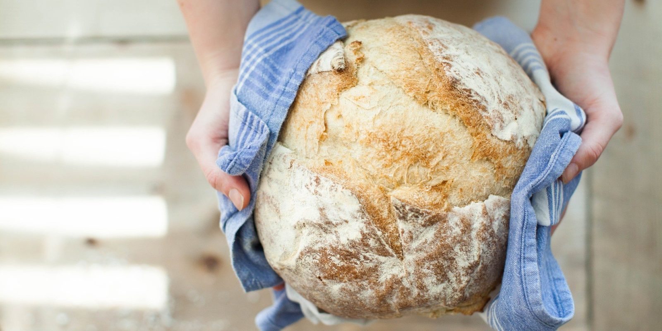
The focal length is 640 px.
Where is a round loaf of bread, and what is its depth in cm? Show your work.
Position in the image: (400, 171)
Edges: (331, 312), (466, 28)
Size in the image = sqrt((466 - 331)^2 + (312 - 28)^2) = 314 px
Actual size: about 24.0 cm
Depth = focal length * actual size / size in the image = 640 * 24.0 / 314 = 48.9 cm
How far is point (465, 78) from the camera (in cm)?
48.6
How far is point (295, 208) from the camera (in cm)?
49.4
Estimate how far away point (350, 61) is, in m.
0.503
